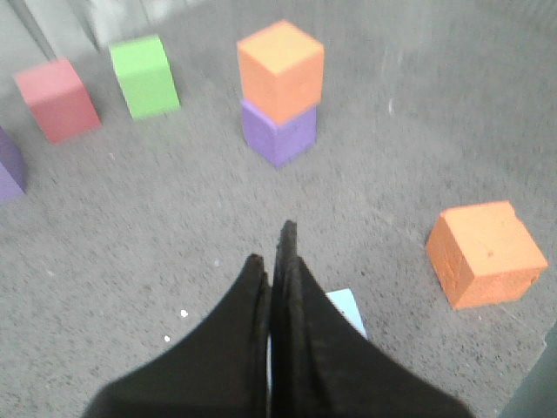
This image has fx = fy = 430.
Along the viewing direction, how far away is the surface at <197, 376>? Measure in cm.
~6.2 cm
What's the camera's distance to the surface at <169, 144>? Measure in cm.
~50.3 cm
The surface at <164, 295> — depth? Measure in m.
~0.384 m
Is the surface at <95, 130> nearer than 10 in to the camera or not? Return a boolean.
False
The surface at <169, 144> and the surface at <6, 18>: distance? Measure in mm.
~251 mm
